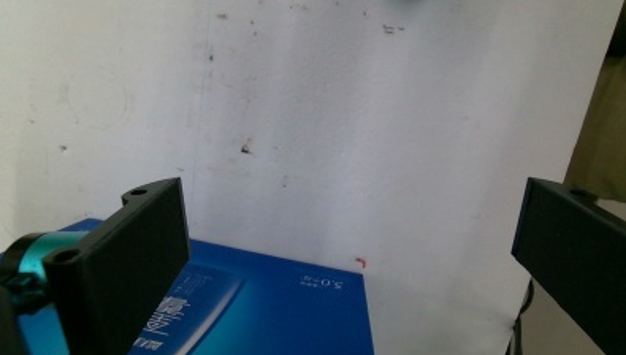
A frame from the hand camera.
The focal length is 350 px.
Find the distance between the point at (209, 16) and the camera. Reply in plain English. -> The point at (209, 16) appears at a camera distance of 26.5 cm.
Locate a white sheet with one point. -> (341, 111)
